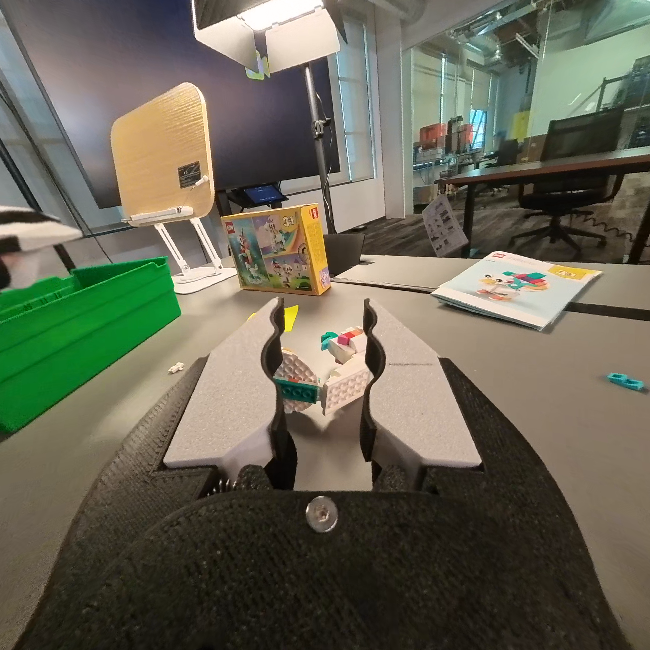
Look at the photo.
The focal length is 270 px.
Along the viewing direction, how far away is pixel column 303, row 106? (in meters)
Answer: Roughly 1.878 m from the viewpoint.
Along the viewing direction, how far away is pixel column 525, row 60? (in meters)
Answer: Roughly 4.760 m from the viewpoint.
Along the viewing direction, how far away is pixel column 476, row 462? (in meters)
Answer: Roughly 0.062 m from the viewpoint.
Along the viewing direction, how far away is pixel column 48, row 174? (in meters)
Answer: Roughly 2.099 m from the viewpoint.
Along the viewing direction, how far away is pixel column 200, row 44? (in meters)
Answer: Roughly 1.392 m from the viewpoint.
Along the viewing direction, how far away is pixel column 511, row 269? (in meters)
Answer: Roughly 0.380 m from the viewpoint.
